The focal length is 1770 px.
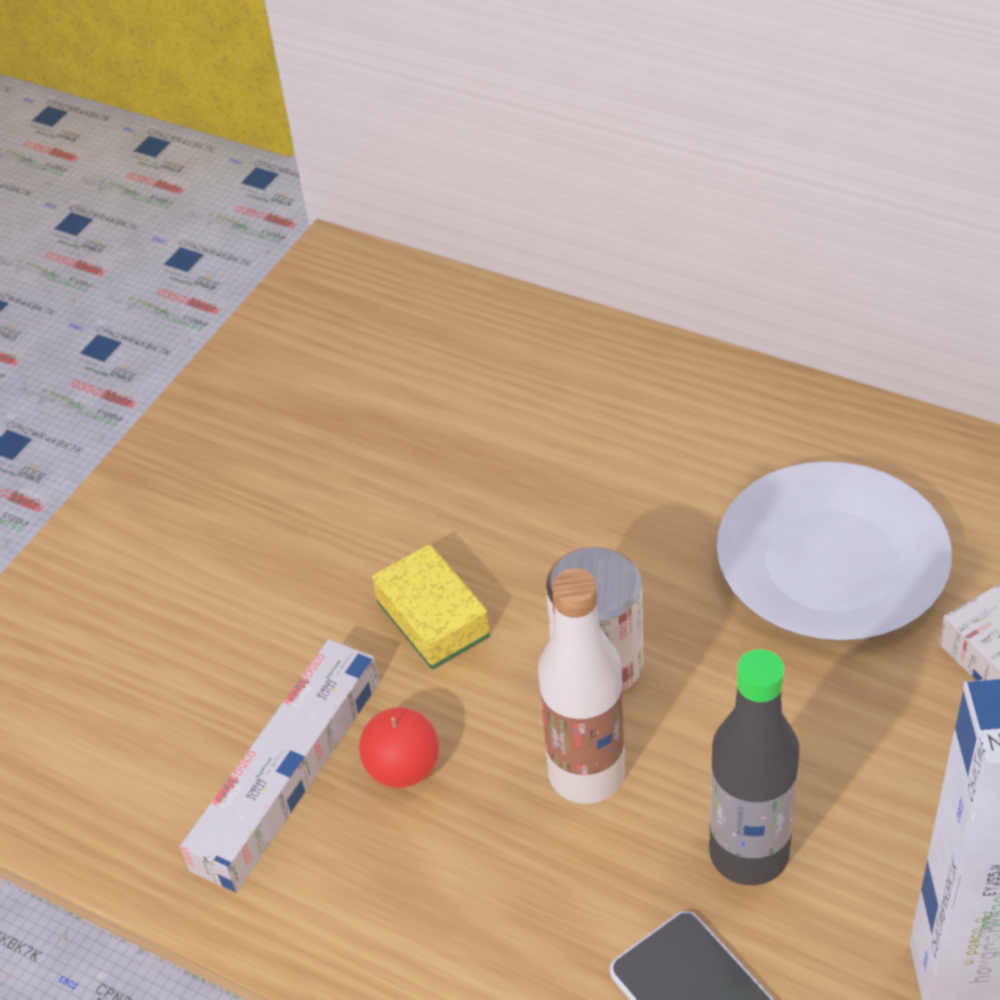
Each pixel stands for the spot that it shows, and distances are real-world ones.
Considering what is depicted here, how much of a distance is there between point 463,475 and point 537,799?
13.68 inches

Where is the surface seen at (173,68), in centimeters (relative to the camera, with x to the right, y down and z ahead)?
(-57.1, -75.4, 309.7)

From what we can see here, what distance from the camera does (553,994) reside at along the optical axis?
1.261 m

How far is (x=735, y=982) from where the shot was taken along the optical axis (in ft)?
4.093

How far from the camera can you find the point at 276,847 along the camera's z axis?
1.357m

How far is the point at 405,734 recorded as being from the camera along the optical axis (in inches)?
53.11

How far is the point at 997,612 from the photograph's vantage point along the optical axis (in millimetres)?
1407

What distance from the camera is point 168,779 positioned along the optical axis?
4.609 ft

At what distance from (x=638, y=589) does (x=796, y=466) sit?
26.1 cm

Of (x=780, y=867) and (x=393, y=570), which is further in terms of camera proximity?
(x=393, y=570)

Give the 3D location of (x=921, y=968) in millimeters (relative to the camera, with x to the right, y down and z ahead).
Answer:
(292, 325, 1230)

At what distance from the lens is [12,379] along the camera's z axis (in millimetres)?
2793

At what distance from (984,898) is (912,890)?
192 mm

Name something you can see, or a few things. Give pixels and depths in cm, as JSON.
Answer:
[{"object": "box", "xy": [280, 766], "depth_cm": 136.0}]

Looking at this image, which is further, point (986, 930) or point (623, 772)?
point (623, 772)

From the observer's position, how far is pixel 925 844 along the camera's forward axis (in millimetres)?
1318

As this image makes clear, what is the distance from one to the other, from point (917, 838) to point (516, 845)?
300 millimetres

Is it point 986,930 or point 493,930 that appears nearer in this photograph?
point 986,930
